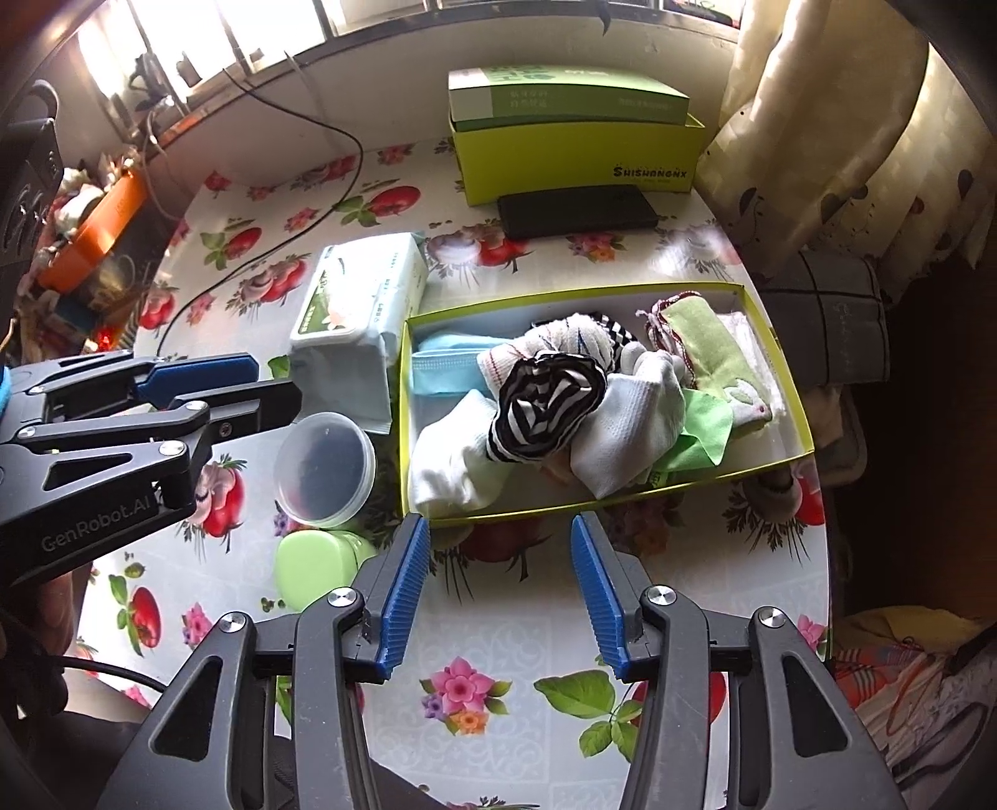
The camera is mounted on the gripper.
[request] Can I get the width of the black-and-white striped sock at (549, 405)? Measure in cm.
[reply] 5.0 cm
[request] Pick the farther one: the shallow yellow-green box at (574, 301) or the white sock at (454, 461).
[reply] the shallow yellow-green box
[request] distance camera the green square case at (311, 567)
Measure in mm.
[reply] 186 mm
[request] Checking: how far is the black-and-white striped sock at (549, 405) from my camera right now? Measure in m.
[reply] 0.204 m
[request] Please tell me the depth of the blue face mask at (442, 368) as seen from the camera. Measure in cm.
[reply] 25.8 cm
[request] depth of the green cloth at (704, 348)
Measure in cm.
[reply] 23.2 cm
